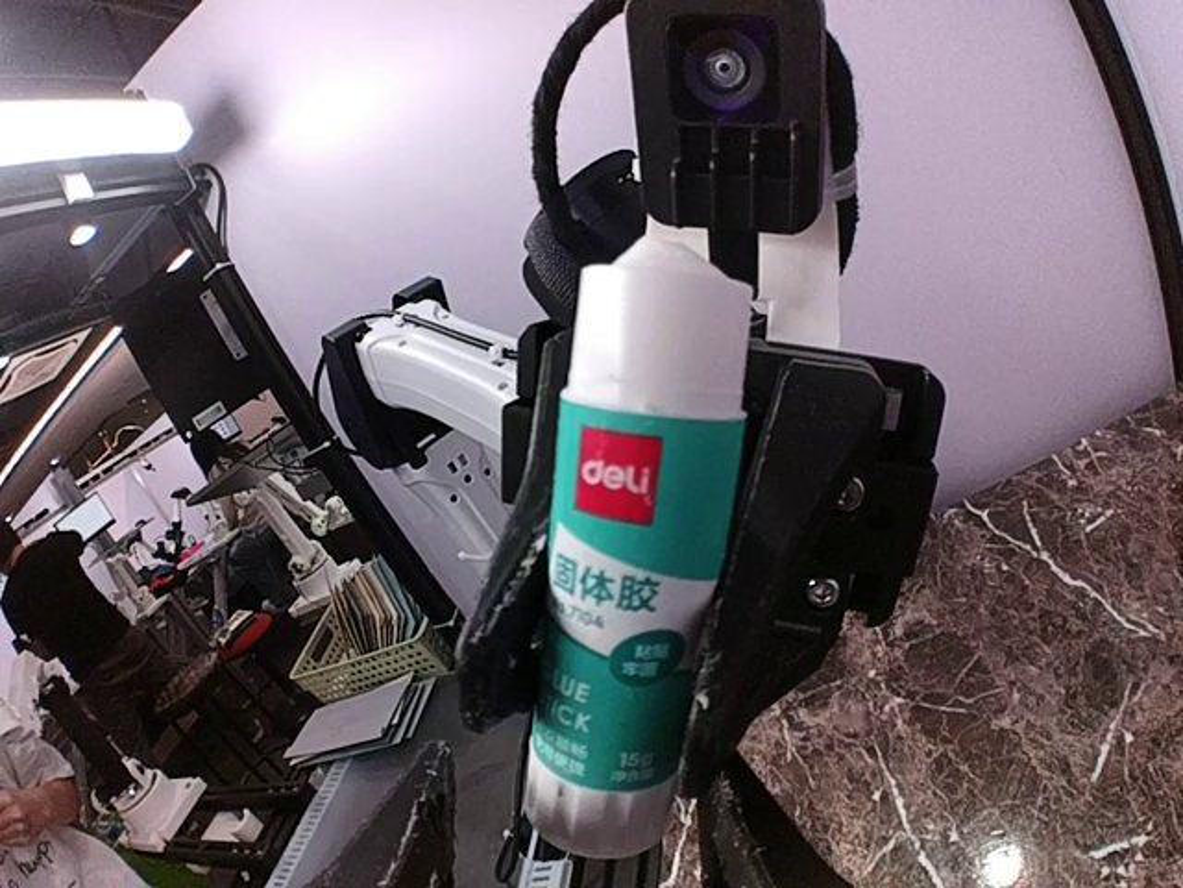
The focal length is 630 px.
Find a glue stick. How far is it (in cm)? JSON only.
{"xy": [651, 411], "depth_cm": 7.1}
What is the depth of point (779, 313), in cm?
13.9
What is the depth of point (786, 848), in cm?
6.1
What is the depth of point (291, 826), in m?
0.655
